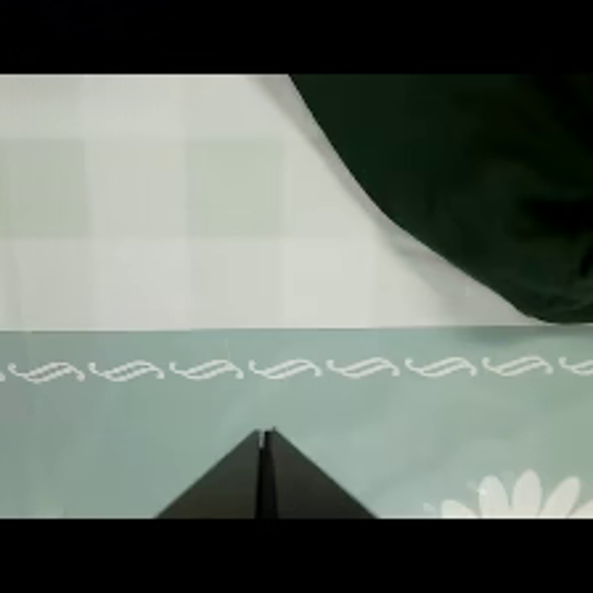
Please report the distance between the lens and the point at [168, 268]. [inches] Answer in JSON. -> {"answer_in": 10.8}
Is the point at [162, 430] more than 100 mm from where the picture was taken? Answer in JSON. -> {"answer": true}
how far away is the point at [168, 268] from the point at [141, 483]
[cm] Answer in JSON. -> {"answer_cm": 11.1}
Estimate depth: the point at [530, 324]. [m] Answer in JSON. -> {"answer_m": 0.292}
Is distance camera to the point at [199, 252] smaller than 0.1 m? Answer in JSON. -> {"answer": false}
